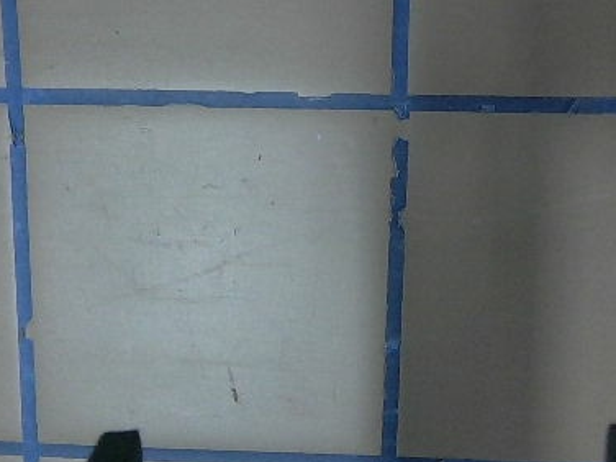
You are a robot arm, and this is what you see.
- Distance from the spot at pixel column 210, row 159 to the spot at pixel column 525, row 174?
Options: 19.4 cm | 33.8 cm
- 19.4 cm
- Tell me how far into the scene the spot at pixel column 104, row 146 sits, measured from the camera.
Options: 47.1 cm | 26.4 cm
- 47.1 cm
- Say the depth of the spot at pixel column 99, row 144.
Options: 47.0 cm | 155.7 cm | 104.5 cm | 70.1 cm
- 47.0 cm
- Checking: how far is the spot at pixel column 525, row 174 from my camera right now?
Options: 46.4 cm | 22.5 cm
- 46.4 cm
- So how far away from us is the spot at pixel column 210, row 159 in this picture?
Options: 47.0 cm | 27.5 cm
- 47.0 cm
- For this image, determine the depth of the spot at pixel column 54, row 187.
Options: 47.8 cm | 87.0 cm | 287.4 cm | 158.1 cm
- 47.8 cm
